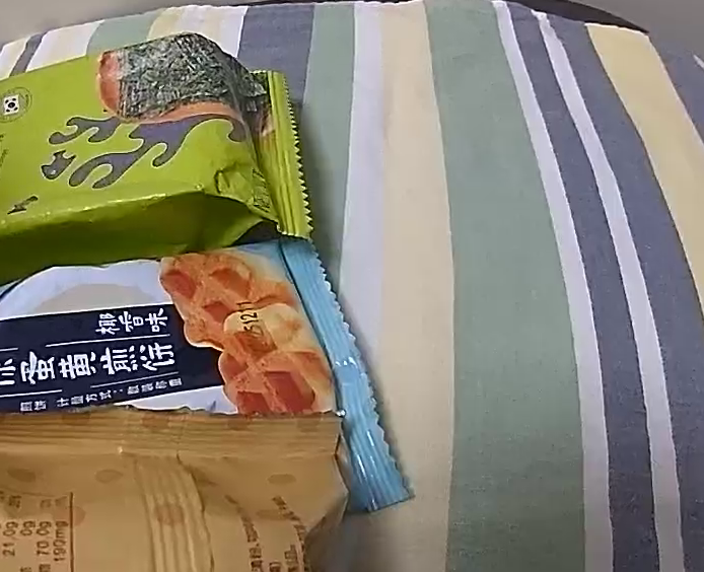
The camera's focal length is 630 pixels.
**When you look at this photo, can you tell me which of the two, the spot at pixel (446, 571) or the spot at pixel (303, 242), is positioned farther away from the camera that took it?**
spot at pixel (303, 242)

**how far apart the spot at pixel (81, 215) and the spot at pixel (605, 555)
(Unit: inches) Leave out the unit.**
5.8

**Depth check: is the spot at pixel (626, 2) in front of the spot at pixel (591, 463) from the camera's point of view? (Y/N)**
N.

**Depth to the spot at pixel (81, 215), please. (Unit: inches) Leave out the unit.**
5.7

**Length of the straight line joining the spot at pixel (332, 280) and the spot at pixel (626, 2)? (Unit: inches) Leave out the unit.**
10.5

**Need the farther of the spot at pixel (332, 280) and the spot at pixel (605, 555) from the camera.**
spot at pixel (332, 280)

